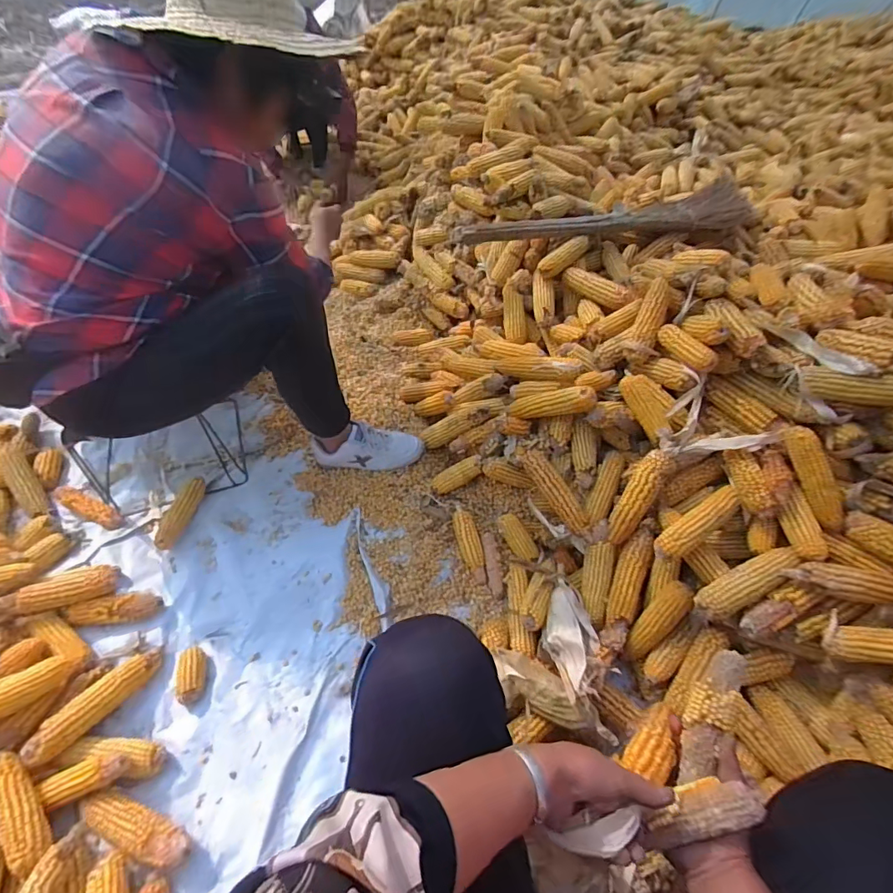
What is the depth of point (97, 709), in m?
0.771
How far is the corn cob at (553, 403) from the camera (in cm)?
99.0
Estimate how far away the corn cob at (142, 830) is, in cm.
70.5
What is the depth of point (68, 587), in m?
0.867
